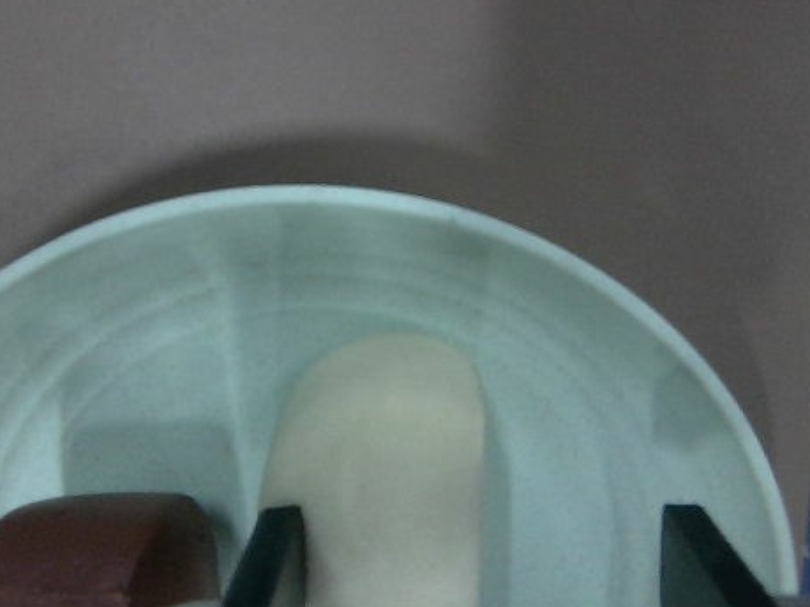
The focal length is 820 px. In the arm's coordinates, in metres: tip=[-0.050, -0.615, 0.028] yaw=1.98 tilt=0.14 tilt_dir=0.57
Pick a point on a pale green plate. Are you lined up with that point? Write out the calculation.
Pale green plate: at (133, 359)
Going straight down, the gripper lands at: (480, 544)
Gap right in the picture: about -0.071 m
Gap up in the picture: about 0.032 m
Picture right, in the arm's axes = (cos(yaw), sin(yaw)) = (cos(1.98), sin(1.98)) = (-0.398, 0.917)
Picture up, in the arm's axes = (-sin(yaw), cos(yaw)) = (-0.917, -0.398)
Move = gap right * picture right + gap up * picture up = -0.071 * (-0.398, 0.917) + 0.032 * (-0.917, -0.398) = (-0.001, -0.078) m
Goal = tip + move = (-0.050, -0.615) + (-0.001, -0.078) = (-0.051, -0.693) m
Length of the move = sqrt((-0.001)^2 + (-0.078)^2) = 0.078 m
Lined up (within 0.02 m)? 0.078 >= 0.02, so no
